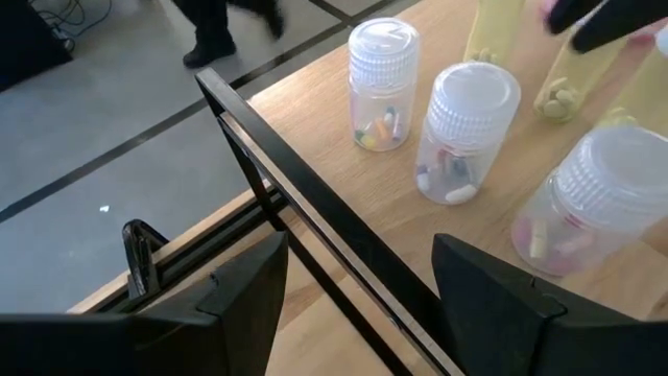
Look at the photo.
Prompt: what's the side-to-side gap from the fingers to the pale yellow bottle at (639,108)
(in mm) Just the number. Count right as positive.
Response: 136

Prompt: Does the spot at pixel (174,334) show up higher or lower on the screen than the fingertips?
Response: lower

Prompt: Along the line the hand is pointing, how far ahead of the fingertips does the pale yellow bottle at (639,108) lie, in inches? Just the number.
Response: 2.7

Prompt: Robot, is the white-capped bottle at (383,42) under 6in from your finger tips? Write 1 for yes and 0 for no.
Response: 1

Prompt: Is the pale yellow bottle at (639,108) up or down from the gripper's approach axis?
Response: up

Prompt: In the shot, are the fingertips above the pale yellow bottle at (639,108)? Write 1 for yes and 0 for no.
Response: 0

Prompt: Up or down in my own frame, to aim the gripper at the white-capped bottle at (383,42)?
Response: up

